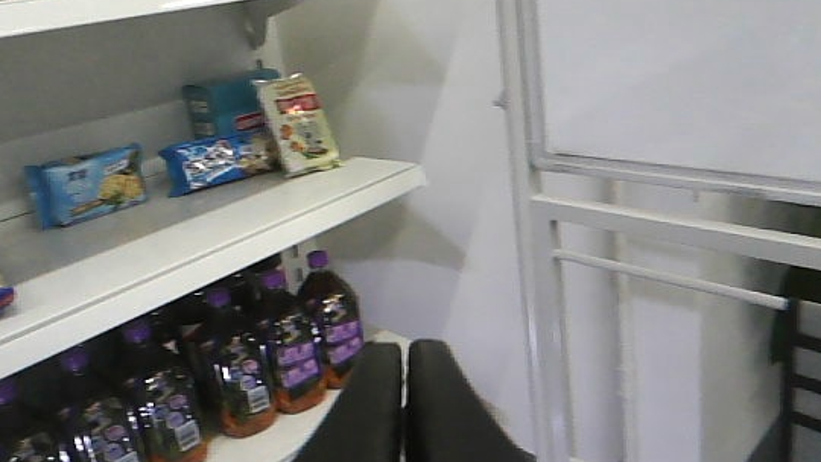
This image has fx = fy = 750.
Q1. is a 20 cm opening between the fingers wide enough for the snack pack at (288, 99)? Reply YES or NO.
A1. YES

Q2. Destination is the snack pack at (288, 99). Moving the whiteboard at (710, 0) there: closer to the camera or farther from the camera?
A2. farther

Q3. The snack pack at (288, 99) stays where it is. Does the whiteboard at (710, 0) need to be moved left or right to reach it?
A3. left

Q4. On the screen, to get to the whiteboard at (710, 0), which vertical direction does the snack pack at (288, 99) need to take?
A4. up

